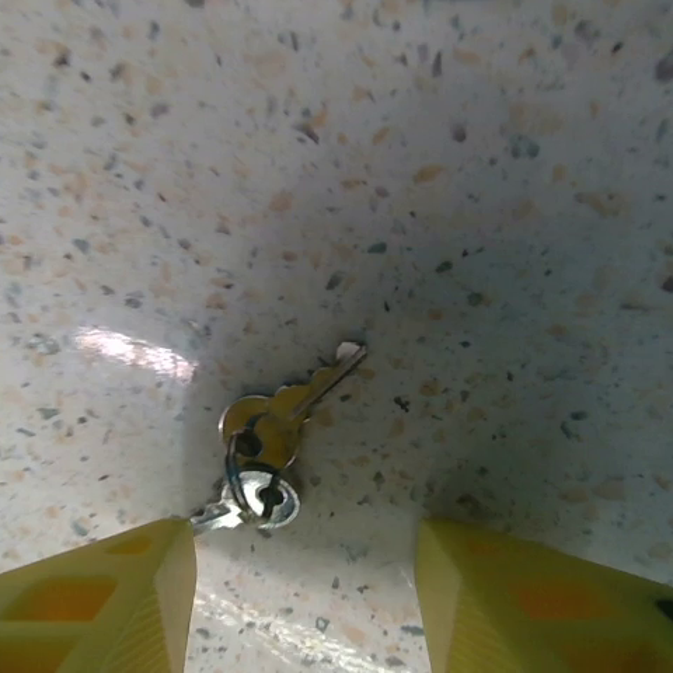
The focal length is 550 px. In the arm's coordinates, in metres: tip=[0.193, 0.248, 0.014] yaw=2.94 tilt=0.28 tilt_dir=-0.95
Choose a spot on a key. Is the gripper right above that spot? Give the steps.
Key: pixel (271, 421)
Where the gripper would land: (310, 528)
Error right in the picture ~ -0.006 m
Error up in the picture ~ 0.021 m
Picture right, in the arm's axes = (cos(yaw), sin(yaw)) = (cos(2.94), sin(2.94)) = (-0.980, 0.200)
Picture up, in the arm's axes = (-sin(yaw), cos(yaw)) = (-0.200, -0.980)
Move = error right * picture right + error up * picture up = -0.006 * (-0.980, 0.200) + 0.021 * (-0.200, -0.980) = (0.002, -0.022) m
Goal = tip + move = (0.193, 0.248) + (0.002, -0.022) = (0.195, 0.226) m
Distance to move = sqrt(0.002**2 + (-0.022)**2) = 0.022 m
Lined up (within 0.02 m)? 0.022 >= 0.02, so no
